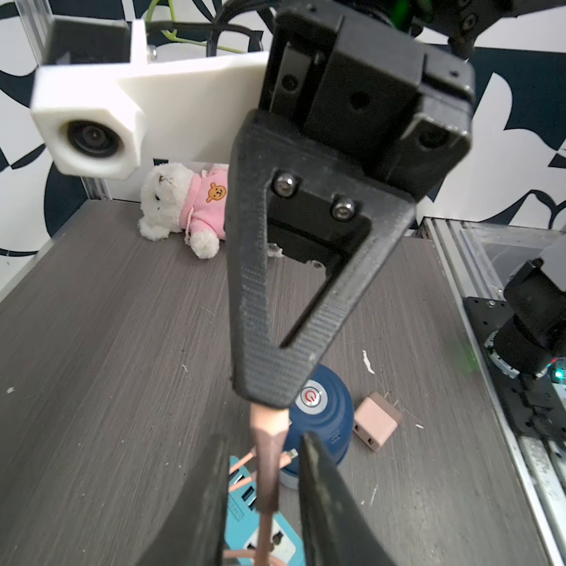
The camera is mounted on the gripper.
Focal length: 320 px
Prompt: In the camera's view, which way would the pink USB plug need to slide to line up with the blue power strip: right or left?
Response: Left

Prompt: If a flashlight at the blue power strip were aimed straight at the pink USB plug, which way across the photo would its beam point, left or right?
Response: Right

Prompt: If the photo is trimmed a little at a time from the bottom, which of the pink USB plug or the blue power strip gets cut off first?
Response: The blue power strip

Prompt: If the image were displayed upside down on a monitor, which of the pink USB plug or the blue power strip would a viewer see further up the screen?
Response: The blue power strip

